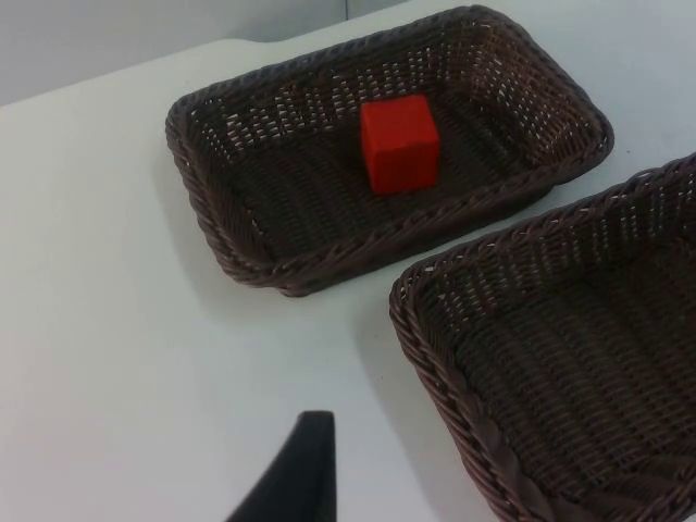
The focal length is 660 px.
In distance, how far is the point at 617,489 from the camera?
3.42 inches

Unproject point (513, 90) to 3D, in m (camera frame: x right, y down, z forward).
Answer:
(0.131, -0.148, 0.543)

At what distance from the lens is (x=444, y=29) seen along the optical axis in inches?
21.71

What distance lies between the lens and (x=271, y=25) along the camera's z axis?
669 mm

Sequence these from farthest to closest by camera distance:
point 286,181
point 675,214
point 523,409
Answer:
point 286,181
point 675,214
point 523,409

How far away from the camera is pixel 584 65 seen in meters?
0.61

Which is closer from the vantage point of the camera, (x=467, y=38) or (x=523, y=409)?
(x=523, y=409)

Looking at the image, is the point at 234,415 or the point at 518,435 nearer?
the point at 518,435

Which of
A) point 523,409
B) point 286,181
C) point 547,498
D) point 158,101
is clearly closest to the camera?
point 547,498

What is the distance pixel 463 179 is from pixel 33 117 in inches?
15.30

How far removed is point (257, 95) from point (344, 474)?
29.3 centimetres

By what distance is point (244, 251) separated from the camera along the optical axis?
43.2 cm

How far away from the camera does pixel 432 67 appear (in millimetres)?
566

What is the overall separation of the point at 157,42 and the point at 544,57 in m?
0.35

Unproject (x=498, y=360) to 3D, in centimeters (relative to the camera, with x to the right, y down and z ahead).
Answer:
(9.6, 5.7, 43.7)

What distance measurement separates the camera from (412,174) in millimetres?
498

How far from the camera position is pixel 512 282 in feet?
1.49

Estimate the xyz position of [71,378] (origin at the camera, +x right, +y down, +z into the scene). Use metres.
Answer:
(-0.192, 0.072, 0.459)

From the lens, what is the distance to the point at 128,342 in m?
0.47

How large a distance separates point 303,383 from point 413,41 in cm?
29.2

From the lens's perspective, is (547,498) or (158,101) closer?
(547,498)

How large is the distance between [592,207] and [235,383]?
266 millimetres

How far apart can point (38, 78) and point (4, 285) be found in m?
0.21
